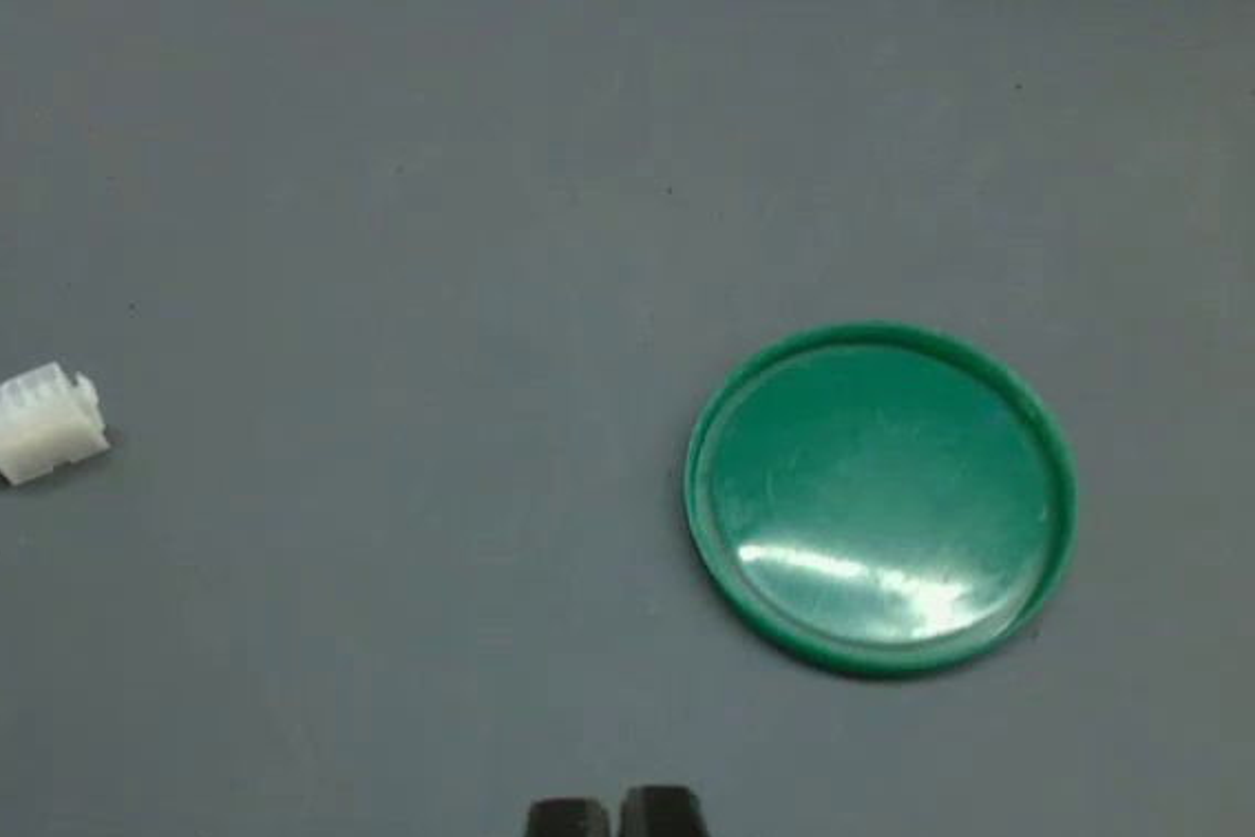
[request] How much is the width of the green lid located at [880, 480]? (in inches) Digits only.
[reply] 3.3
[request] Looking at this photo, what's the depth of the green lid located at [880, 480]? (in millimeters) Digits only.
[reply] 306
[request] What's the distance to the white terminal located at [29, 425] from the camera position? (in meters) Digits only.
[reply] 0.315
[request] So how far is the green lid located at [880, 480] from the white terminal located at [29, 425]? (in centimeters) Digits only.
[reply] 19.7
